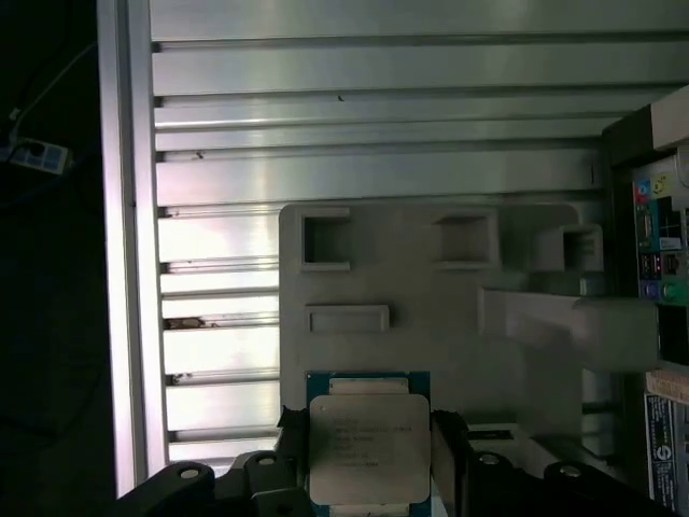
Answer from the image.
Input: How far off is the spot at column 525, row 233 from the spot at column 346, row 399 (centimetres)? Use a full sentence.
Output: A straight line from the spot at column 346, row 399 to the spot at column 525, row 233 would be 21.5 centimeters long.
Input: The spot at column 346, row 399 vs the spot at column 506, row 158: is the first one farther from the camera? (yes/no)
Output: no
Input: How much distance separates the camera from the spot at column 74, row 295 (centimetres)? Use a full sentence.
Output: The spot at column 74, row 295 has a depth from the camera of 107.5 centimeters.
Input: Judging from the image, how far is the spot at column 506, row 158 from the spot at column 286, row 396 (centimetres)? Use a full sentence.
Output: A string stretched from the spot at column 506, row 158 to the spot at column 286, row 396 would measure 23.3 centimeters.
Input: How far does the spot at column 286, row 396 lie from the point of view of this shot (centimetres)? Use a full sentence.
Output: From the lens, the spot at column 286, row 396 is about 29.5 centimeters away.
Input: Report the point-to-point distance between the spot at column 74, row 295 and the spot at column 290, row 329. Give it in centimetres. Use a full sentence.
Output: Taking depth into account, the spot at column 74, row 295 and the spot at column 290, row 329 are 101.1 centimeters apart.
